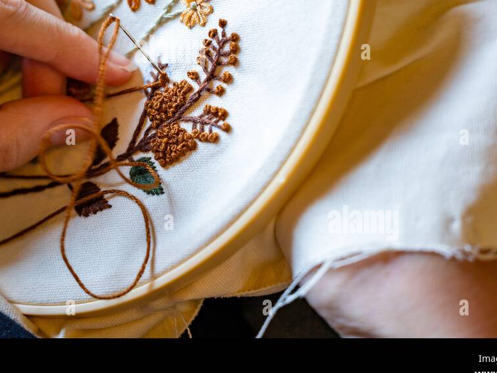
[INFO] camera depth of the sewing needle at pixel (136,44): 0.317 metres.
